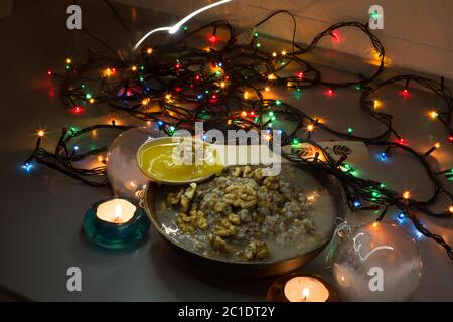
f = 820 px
**Question:** Looking at this photo, what's the depth of the spot at pixel (x=445, y=198)? No need to be exact. Tell me briefly.
**Answer:** 88 cm from the camera.

**Question:** Looking at this photo, what's the depth of the shallow metal bowl? No need to be exact. Tell me briefly.
**Answer:** 73 cm from the camera.

**Question:** Looking at this photo, what's the depth of the chopped walnut at (x=241, y=196)? No need to be exact. Tell me briefly.
**Answer:** 79 cm from the camera.

